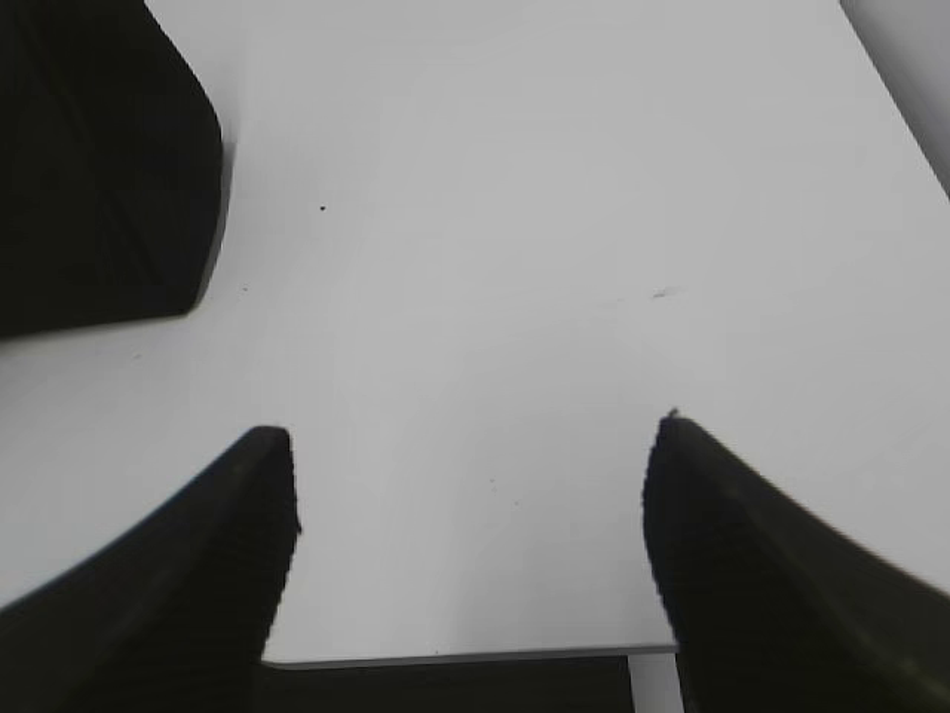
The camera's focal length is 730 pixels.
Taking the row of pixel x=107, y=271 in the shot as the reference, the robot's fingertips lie below it.
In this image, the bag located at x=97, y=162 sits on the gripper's left.
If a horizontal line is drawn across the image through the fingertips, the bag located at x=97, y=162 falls above it.
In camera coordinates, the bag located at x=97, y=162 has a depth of 35cm.
